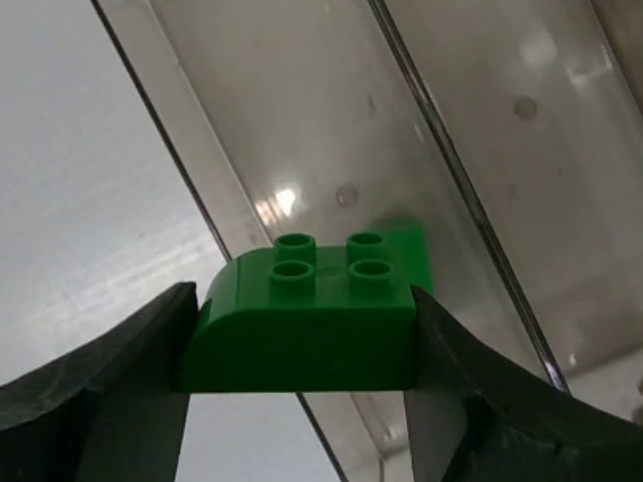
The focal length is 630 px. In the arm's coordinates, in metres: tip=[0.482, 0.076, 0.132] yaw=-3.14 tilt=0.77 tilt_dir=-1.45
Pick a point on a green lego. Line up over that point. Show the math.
Green lego: at (302, 316)
Where the gripper would land: (297, 300)
Gap right in the picture ≈ 0.005 m
Gap up in the picture ≈ 0.004 m
Picture right, in the arm's axes = (cos(yaw), sin(yaw)) = (cos(-3.14), sin(-3.14)) = (-1.000, -0.002)
Picture up, in the arm's axes = (-sin(yaw), cos(yaw)) = (0.002, -1.000)
Move = gap right × picture right + gap up × picture up = 0.005 × (-1.000, -0.002) + 0.004 × (0.002, -1.000) = (-0.005, -0.004) m
Target = tip + move = (0.482, 0.076) + (-0.005, -0.004) = (0.477, 0.072) m
Distance to move = √((-0.005)² + (-0.004)²) = 0.006 m
Lined up already (within 0.02 m)? 0.006 < 0.02, so yes
